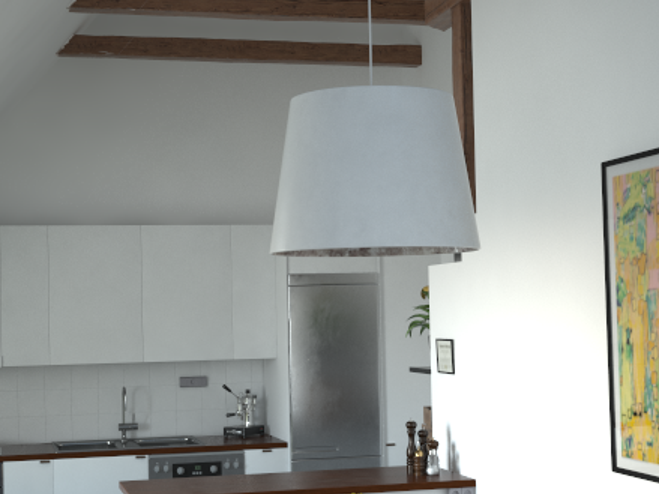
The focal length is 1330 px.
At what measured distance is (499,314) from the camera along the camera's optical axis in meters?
6.23

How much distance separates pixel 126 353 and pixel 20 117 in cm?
180

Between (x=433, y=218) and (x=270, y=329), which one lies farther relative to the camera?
(x=270, y=329)

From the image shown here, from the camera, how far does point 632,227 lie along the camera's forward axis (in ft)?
15.9

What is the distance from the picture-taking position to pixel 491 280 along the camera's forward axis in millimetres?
6322

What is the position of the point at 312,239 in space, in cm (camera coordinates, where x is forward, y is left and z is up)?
(412, 5, 2)

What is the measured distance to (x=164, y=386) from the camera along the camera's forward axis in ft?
30.4

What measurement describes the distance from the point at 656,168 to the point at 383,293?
436cm

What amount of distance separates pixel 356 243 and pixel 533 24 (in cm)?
215

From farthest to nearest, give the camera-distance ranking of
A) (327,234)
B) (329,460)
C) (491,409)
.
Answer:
(329,460), (491,409), (327,234)

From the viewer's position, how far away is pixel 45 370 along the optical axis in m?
9.07

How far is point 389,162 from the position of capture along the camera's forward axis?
4109 mm

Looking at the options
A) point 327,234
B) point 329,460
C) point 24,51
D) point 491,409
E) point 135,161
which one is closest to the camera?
point 327,234

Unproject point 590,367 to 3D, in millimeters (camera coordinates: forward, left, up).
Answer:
(5268, -1040, -478)

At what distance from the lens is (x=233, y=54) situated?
29.7 ft

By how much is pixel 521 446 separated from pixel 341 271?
307 cm

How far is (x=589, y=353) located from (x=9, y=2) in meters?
2.85

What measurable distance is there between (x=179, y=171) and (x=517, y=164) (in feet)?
12.7

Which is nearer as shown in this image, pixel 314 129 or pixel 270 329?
pixel 314 129

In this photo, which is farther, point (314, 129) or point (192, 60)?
point (192, 60)

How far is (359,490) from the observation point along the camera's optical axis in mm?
6400

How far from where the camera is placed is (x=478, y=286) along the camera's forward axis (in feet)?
21.3

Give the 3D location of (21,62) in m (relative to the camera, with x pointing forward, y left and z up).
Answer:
(7.59, 1.74, 1.04)
